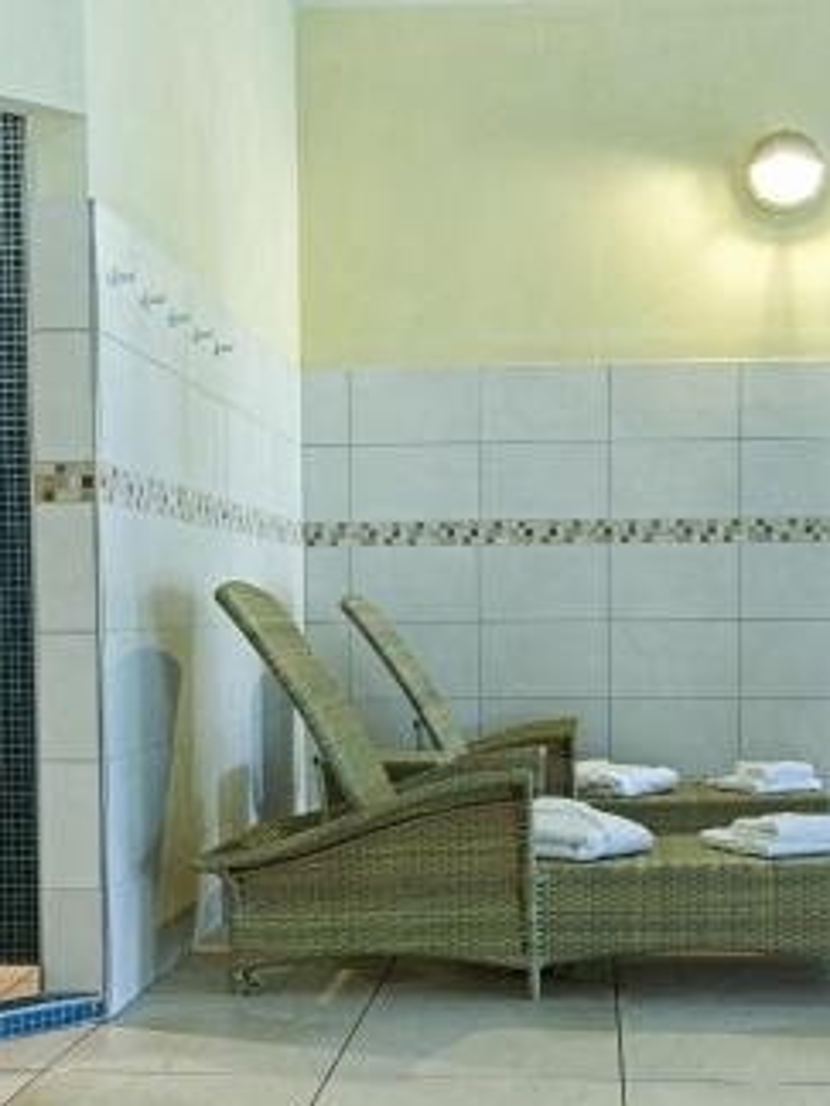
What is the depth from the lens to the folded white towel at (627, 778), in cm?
479.7
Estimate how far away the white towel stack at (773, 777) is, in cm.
478.1
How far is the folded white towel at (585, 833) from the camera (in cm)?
377.3
